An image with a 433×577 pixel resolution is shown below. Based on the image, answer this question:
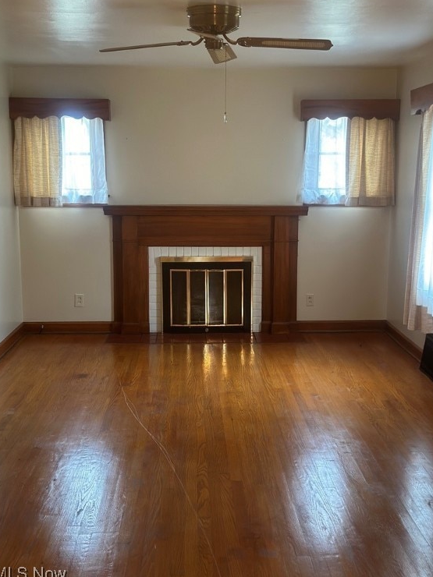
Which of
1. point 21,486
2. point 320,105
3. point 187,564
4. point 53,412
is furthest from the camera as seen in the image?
point 320,105

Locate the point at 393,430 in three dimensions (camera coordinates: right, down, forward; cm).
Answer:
(105, 84, 386)

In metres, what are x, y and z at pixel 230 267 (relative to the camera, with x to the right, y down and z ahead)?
(0.13, -0.19, 6.00)

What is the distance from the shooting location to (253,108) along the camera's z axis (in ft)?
19.2

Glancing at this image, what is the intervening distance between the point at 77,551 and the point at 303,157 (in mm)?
4203

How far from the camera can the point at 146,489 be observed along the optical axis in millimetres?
3144

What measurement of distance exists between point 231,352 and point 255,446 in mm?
1893

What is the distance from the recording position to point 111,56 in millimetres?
5248

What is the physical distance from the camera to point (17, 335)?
19.1ft

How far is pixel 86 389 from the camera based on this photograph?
4.57 metres

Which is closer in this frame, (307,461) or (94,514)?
(94,514)

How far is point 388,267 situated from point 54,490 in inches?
157

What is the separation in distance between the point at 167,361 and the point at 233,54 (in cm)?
240

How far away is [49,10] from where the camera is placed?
3.81 metres

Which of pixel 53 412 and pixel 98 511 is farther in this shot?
pixel 53 412

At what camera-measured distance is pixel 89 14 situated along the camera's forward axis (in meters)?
3.91

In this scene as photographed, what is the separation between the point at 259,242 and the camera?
236 inches

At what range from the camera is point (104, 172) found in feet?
19.1

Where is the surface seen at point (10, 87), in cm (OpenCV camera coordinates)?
(-180, -175, 569)

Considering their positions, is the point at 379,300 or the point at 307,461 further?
the point at 379,300

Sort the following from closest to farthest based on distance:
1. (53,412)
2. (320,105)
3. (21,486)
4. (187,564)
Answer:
1. (187,564)
2. (21,486)
3. (53,412)
4. (320,105)

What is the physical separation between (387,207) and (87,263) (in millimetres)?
2813

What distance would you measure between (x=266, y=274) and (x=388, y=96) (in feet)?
6.34
